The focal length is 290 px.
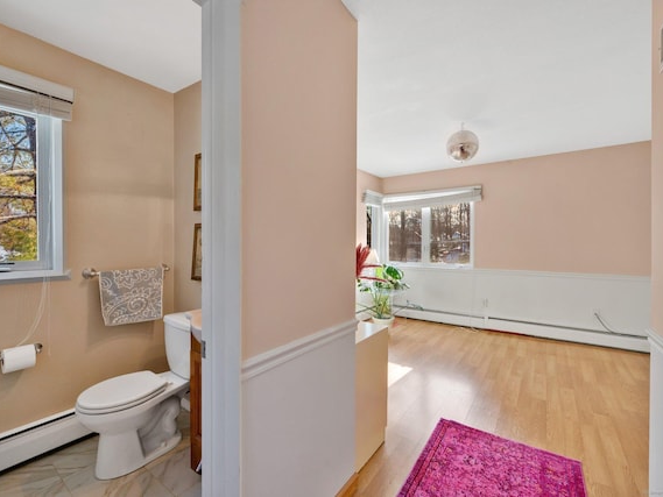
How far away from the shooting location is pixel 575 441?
1.80 meters

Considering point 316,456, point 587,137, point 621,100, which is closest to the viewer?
point 316,456

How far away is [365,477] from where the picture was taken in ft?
5.03

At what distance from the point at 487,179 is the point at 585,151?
1033 millimetres

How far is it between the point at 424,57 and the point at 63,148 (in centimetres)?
220

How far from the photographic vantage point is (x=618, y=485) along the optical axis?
57.7 inches

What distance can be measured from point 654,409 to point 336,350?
1314mm

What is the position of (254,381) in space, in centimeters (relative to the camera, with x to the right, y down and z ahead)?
(-25, 44, 98)

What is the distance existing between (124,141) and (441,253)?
159 inches

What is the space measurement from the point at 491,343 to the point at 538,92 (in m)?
2.67

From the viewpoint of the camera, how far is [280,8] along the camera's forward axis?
1052 millimetres

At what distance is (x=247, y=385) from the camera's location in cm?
95

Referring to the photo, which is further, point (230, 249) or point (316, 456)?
point (316, 456)

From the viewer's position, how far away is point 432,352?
3.23 metres

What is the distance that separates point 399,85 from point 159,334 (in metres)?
2.50

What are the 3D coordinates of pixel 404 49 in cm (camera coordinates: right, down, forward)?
(42, -115, 169)

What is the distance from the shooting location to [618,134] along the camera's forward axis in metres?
2.94

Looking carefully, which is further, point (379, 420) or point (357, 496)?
point (379, 420)

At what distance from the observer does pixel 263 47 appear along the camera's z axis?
991 millimetres

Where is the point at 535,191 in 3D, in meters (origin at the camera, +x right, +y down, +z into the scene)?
(2.56, -0.72, 3.69)

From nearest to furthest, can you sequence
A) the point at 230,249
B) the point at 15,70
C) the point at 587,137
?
the point at 230,249 → the point at 15,70 → the point at 587,137

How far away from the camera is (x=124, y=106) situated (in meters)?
1.98

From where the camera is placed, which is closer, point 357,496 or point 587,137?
point 357,496
